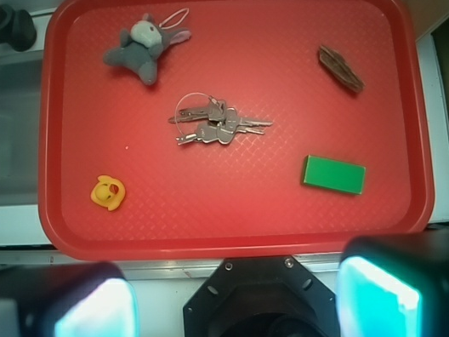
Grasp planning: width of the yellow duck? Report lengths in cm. 3.0
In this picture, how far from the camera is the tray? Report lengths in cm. 29.4
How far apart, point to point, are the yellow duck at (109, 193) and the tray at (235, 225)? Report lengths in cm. 13.3
